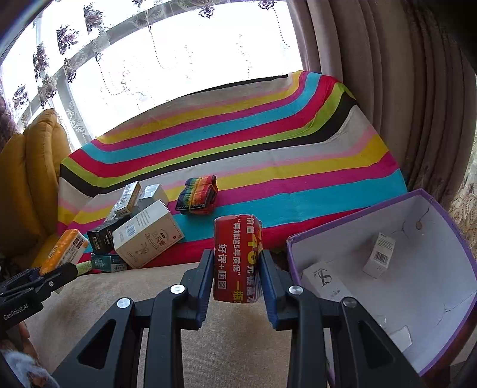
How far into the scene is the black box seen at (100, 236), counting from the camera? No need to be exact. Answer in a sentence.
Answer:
In this image, the depth of the black box seen at (100, 236) is roughly 22 centimetres.
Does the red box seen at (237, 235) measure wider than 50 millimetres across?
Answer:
no
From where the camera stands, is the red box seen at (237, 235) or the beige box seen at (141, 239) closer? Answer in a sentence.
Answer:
Looking at the red box seen at (237, 235) and the beige box seen at (141, 239), the camera sits closer to the red box.
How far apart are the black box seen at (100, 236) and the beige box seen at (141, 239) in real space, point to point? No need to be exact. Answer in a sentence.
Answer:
The Euclidean distance from the black box seen at (100, 236) to the beige box seen at (141, 239) measures 7 centimetres.
